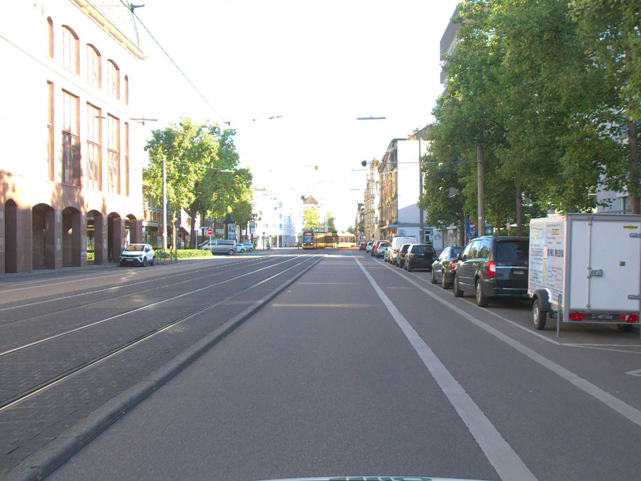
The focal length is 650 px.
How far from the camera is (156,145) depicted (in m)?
76.2

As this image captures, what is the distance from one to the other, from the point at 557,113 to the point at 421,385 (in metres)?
21.2

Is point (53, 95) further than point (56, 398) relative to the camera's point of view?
Yes

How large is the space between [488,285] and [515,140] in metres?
12.9

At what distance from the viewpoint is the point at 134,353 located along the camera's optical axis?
8.76m

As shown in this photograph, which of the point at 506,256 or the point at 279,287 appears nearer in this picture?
the point at 506,256

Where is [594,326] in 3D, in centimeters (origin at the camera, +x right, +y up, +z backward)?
(449, -133, -1043)

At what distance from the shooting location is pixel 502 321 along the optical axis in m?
13.1

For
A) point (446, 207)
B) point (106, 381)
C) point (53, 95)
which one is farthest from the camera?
point (446, 207)

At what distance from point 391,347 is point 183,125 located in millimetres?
69633

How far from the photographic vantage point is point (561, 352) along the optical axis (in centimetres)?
926

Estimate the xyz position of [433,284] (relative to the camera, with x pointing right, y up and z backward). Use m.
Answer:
(4.27, -1.60, -24.29)

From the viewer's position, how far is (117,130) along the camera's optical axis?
49.3m

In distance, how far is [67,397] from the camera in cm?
622

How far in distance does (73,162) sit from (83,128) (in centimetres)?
233

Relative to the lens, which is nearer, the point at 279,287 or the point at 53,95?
the point at 279,287

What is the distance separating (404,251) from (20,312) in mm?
28608

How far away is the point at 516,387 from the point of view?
6975mm

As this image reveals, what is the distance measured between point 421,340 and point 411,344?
47cm

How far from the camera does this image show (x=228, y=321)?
11862mm

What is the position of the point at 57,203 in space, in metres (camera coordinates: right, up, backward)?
(-15.34, 2.05, -38.48)

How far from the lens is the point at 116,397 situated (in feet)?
20.3

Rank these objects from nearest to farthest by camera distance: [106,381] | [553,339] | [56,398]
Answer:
[56,398] → [106,381] → [553,339]
